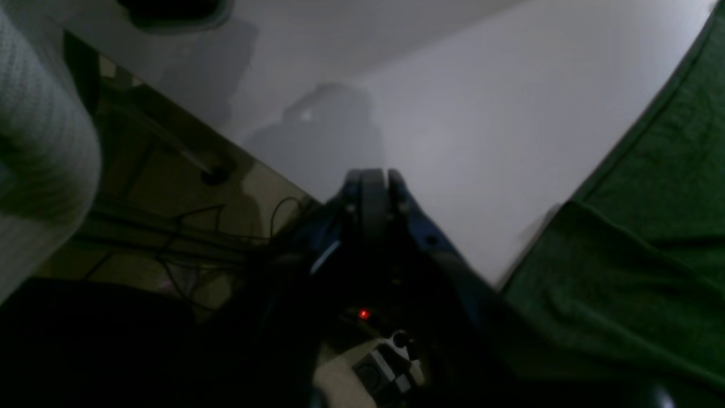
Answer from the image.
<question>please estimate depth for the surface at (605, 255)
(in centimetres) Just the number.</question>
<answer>23.2</answer>
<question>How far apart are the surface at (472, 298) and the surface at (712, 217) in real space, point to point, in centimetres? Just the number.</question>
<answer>29.5</answer>
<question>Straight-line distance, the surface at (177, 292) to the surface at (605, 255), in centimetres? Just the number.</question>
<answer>114.2</answer>
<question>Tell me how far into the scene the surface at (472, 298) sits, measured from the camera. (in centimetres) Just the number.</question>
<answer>6.2</answer>
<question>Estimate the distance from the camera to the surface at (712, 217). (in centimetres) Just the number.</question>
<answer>23.2</answer>
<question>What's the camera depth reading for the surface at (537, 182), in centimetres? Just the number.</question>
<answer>25.6</answer>
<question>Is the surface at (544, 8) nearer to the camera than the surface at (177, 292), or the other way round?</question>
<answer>surface at (544, 8)</answer>
